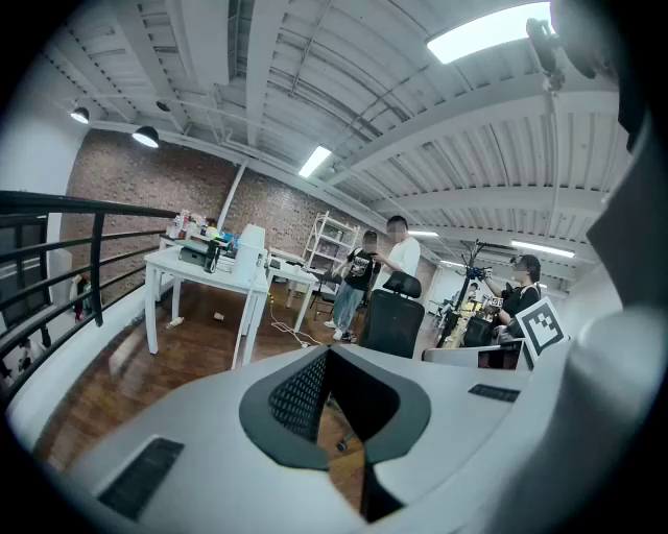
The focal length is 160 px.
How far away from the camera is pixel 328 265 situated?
15.027 ft

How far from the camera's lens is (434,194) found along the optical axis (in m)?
2.748

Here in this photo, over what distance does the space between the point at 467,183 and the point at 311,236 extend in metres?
3.609

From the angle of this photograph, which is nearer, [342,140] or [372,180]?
[342,140]

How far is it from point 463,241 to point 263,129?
6201mm

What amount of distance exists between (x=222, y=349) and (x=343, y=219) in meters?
4.189

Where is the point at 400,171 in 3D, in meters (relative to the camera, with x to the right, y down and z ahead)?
(1.322, -1.741, 2.611)

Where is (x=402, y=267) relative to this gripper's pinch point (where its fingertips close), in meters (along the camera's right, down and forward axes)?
(0.710, -0.007, 1.387)

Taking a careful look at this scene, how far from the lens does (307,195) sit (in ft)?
12.863

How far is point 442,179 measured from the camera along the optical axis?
7.570 feet

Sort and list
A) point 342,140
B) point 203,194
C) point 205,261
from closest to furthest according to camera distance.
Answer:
point 205,261 → point 342,140 → point 203,194

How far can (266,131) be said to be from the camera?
2502 mm

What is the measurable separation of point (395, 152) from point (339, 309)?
232.0 cm

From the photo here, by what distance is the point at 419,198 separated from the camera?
3105 mm

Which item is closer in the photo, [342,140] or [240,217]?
[342,140]

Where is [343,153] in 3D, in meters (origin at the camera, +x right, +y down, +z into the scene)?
(0.258, -2.124, 2.702)

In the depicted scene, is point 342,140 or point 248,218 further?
point 248,218

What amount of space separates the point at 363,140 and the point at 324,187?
1742 mm

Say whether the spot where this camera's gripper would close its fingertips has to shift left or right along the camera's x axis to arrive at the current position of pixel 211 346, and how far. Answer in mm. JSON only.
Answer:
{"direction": "left", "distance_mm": 1066}

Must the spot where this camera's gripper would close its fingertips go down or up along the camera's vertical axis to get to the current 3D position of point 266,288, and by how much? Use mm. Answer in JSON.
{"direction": "down", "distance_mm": 113}

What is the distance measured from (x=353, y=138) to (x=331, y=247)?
2821 millimetres

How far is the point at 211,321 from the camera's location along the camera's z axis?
1412 mm

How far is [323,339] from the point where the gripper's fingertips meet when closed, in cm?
211.1

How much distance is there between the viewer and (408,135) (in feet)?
4.687

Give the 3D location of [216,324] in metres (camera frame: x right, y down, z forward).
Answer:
(-1.222, 0.667, 1.412)

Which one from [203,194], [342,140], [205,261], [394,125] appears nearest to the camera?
[205,261]

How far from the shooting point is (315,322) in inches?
93.76
